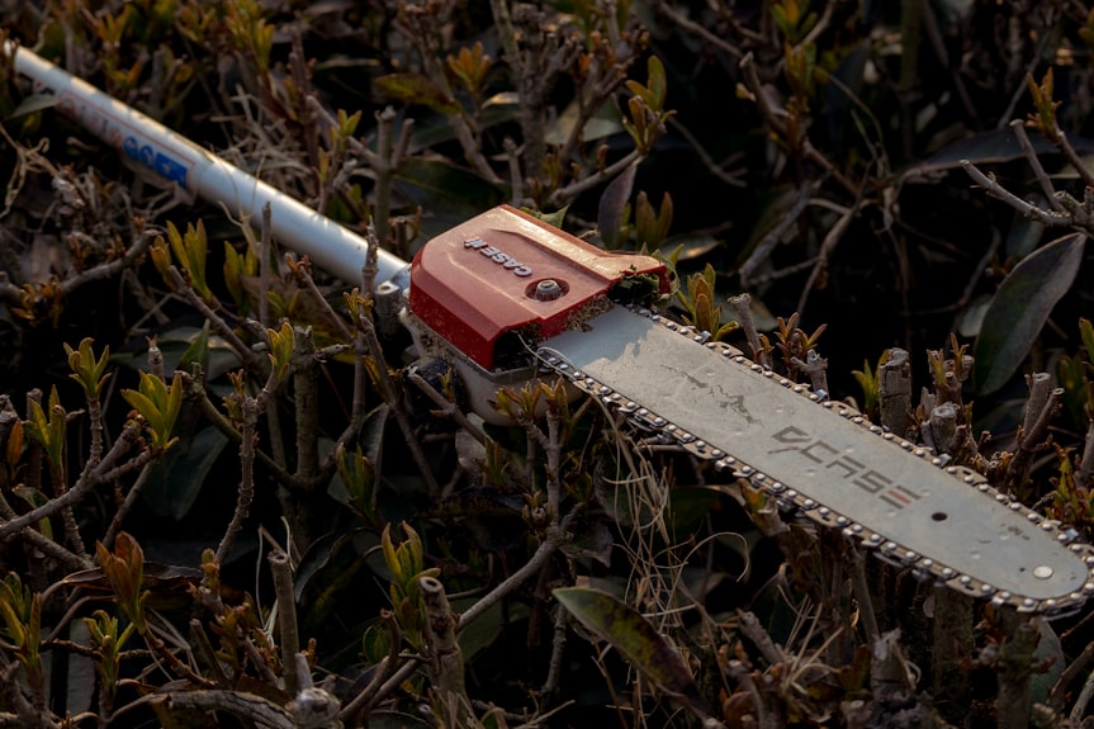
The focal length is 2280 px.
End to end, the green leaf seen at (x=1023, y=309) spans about 10.1 cm.
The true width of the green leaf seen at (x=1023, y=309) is 3.1 cm.
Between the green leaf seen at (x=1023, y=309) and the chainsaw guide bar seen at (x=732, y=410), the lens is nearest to the chainsaw guide bar.
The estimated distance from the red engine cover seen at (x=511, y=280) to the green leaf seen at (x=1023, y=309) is 30.1 cm.
